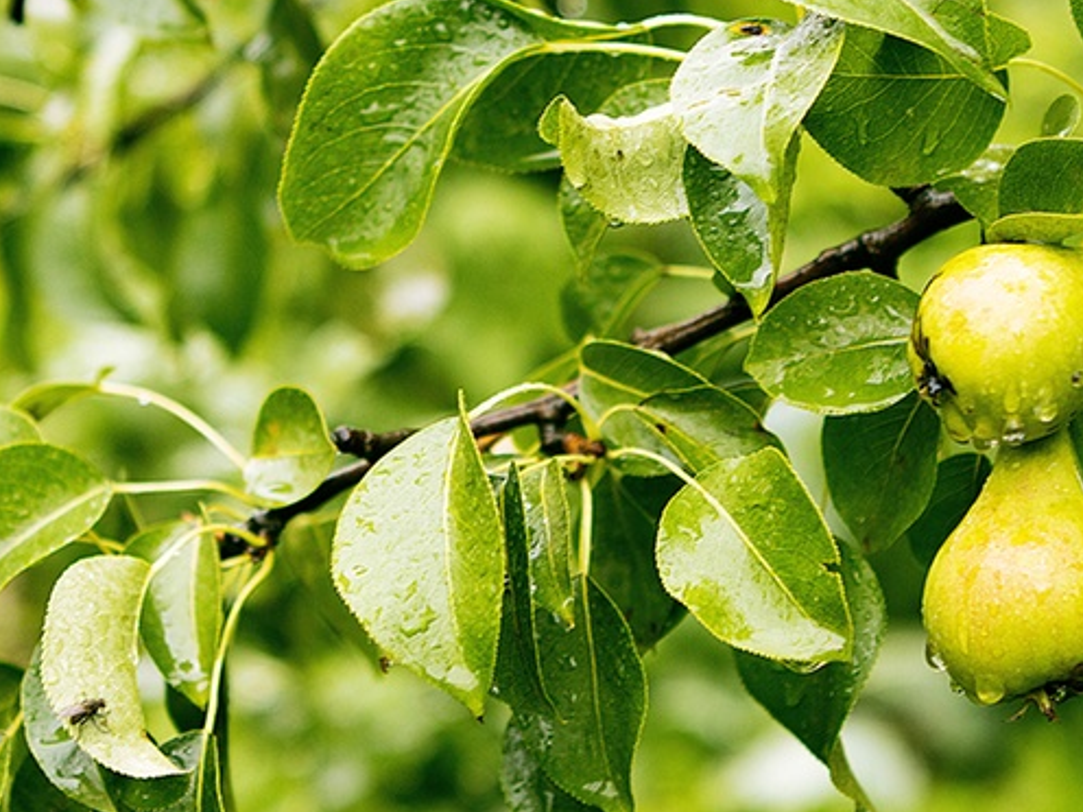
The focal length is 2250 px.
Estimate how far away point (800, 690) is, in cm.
53.6
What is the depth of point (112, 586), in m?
0.522
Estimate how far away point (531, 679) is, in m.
0.510
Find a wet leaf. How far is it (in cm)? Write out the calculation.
Position in the image: (426, 559)
Opposite edges: (411, 435), (470, 710)
Size in the image = √((470 - 411)² + (710 - 435)²) = 281 px
Real size ≈ 5.9 cm
Depth = focal length · real size / size in the image = 2250 · 5.9 / 281 = 47.2 cm
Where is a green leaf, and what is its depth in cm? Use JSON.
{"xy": [566, 671], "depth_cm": 51.2}
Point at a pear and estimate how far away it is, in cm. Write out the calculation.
Position in the image: (1031, 583)
Opposite edges: (1014, 695), (1057, 431)
Size in the image = √((1057 - 1014)² + (695 - 431)²) = 267 px
Real size ≈ 5.7 cm
Depth = focal length · real size / size in the image = 2250 · 5.7 / 267 = 48.0 cm
